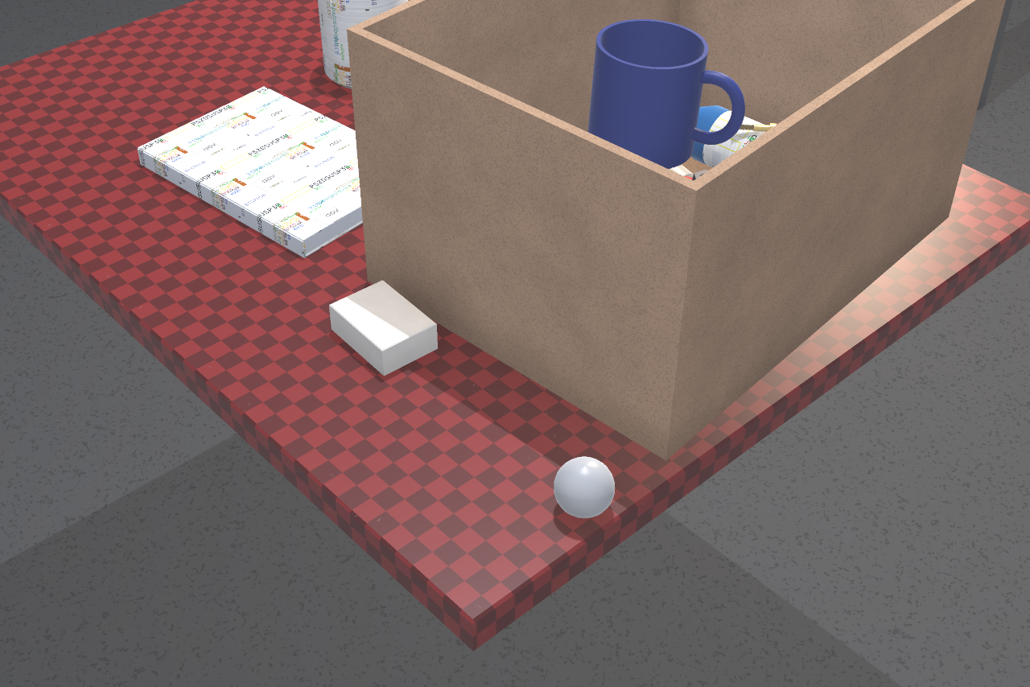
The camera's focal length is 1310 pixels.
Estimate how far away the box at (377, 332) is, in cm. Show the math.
Physical span ≈ 5.5 cm
Edge pixels: (359, 353), (406, 300)
Span in pixels = √((406 - 359)² + (353 - 300)²) = 71 px
Depth = focal length · physical span / span in pixels = 1310 · 5.5 / 71 = 101.5 cm
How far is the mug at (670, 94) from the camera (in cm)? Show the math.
Physical span ≈ 11.4 cm
Edge pixels: (591, 87), (744, 101)
Span in pixels = √((744 - 591)² + (101 - 87)²) = 154 px
Depth = focal length · physical span / span in pixels = 1310 · 11.4 / 154 = 97.0 cm
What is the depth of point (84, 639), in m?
1.66
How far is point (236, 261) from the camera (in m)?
1.07
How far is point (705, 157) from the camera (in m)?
1.16
